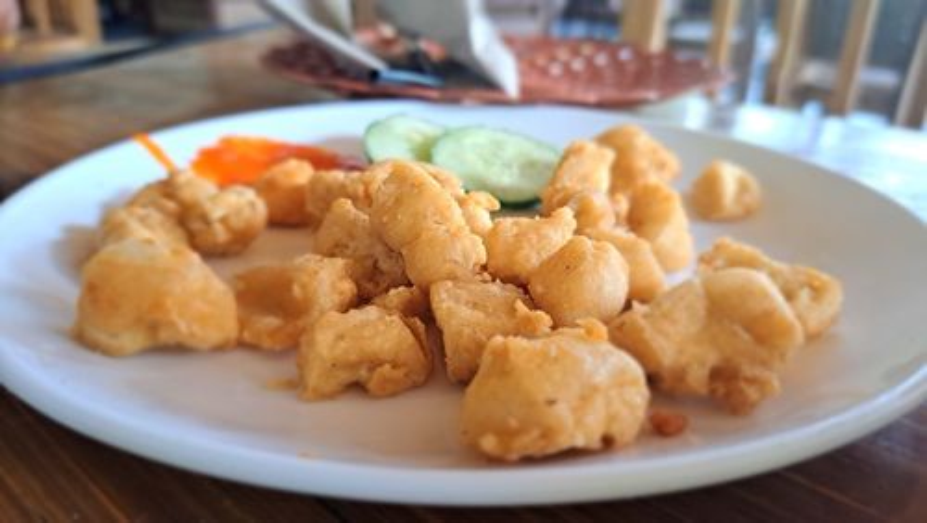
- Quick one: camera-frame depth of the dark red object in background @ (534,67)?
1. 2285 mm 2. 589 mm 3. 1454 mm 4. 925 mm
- 2
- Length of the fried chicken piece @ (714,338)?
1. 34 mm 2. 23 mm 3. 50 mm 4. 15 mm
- 3
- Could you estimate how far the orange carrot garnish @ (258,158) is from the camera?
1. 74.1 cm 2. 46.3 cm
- 2
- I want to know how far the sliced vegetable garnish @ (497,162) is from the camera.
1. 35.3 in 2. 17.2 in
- 2
